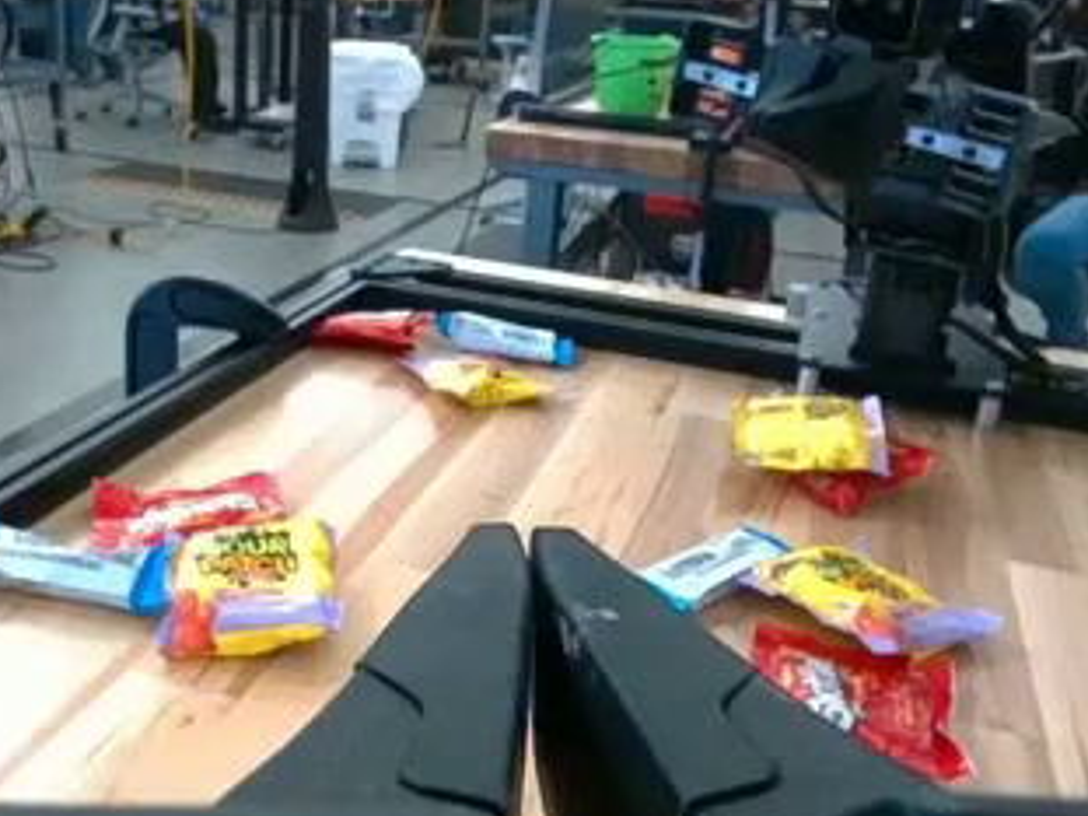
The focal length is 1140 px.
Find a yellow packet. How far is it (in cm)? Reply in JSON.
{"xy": [799, 432], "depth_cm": 59.6}
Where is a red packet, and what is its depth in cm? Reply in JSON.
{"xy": [879, 695], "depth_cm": 40.0}
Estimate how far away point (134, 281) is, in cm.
387.8
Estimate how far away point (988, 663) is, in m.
0.439
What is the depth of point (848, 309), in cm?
79.3
